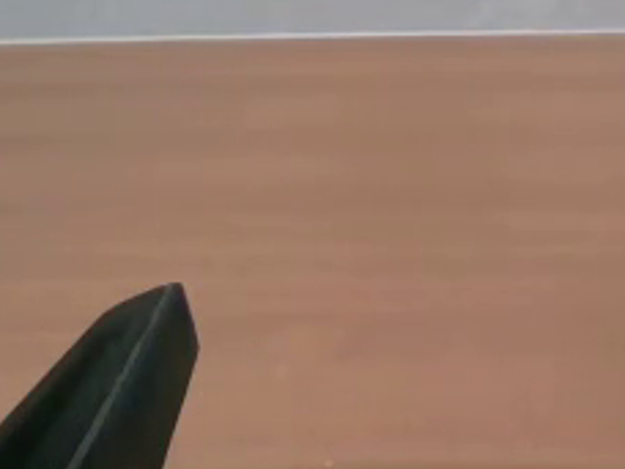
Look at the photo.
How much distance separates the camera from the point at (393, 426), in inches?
approximately 17.1in
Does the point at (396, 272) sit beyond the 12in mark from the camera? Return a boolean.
true
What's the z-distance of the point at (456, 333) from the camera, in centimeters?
approximately 49.3cm
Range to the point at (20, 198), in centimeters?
approximately 69.0cm
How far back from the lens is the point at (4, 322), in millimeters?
approximately 556mm
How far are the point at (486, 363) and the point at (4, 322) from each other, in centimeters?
approximately 28.5cm
